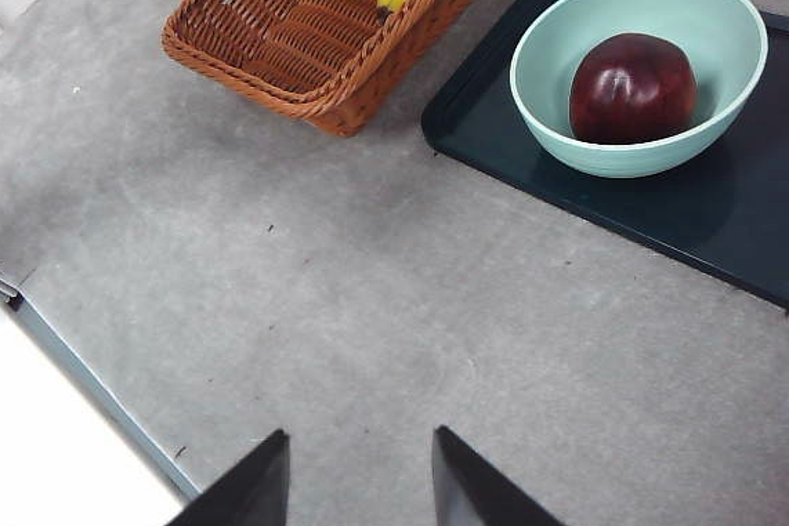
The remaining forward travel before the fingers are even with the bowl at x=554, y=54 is 28.6 cm.
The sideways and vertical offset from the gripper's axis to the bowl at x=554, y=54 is 11.4 cm to the right and 7.4 cm up.
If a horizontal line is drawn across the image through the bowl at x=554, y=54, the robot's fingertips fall below it.
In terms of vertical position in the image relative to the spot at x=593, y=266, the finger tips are further down.
